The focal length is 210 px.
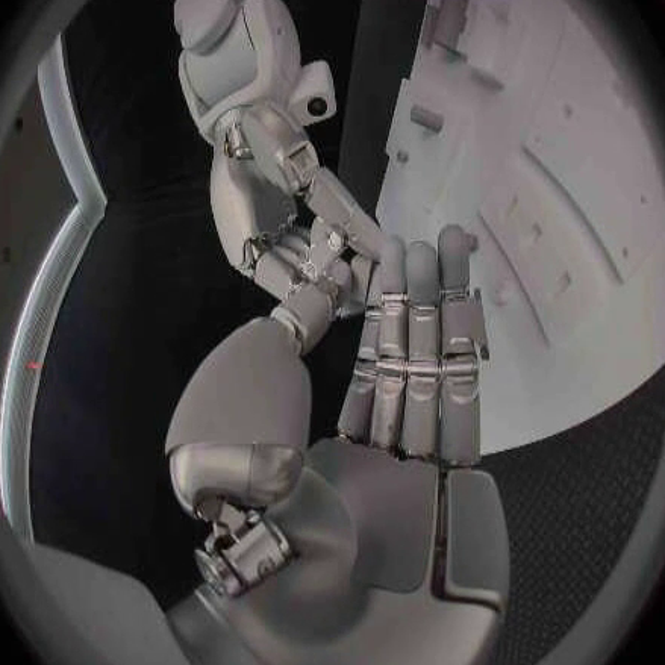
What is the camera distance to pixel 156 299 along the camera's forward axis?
32.67 inches

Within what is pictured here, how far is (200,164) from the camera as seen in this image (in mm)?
1052

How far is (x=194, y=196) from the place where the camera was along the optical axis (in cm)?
105.3

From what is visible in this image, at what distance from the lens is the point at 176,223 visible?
0.991 m

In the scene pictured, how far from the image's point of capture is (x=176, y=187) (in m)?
1.091

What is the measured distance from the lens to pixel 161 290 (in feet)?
2.787

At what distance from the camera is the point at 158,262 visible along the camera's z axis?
904 millimetres

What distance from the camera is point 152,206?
41.18 inches
